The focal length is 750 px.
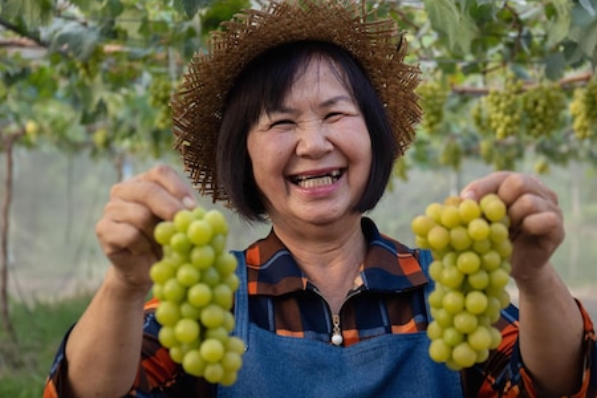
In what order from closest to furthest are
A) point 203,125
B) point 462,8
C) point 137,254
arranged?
point 137,254
point 203,125
point 462,8

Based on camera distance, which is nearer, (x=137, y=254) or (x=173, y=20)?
(x=137, y=254)

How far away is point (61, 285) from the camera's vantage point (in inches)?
483

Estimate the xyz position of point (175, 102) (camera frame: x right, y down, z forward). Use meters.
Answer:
(-0.26, -0.20, 1.62)

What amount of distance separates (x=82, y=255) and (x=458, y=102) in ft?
31.7

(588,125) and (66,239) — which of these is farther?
(66,239)

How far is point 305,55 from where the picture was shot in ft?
4.92

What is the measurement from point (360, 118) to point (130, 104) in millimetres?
4858

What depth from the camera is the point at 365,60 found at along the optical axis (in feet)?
5.26

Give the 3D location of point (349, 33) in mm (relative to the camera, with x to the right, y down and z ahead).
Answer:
(104, -336, 1545)

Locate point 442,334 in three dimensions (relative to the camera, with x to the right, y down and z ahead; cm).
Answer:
(19, 18, 99)

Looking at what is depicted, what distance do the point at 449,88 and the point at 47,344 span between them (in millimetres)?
4315

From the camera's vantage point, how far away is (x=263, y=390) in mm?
1336

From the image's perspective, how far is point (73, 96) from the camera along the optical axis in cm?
451

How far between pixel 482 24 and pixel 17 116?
4.78 meters

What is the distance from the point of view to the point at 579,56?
262 centimetres

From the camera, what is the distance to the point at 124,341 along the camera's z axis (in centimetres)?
107

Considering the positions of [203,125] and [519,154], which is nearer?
[203,125]

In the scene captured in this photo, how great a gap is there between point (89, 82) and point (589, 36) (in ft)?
8.04

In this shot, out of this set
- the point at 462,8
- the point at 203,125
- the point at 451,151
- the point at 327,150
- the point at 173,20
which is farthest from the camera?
the point at 451,151

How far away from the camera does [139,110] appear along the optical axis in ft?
19.7

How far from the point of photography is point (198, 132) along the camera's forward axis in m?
1.65

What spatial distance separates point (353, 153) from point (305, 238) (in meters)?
0.23
